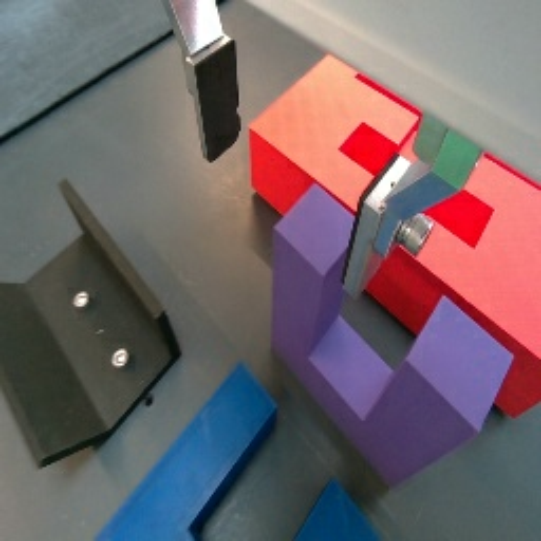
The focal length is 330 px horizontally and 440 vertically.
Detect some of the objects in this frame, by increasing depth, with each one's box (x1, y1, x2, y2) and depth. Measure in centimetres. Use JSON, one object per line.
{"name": "purple U-shaped block", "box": [273, 186, 511, 484], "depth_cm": 12.0}
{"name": "blue block", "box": [97, 366, 277, 541], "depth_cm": 16.8}
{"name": "red block", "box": [249, 57, 541, 416], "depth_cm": 20.1}
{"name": "black metal bracket", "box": [0, 180, 180, 467], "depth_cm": 23.0}

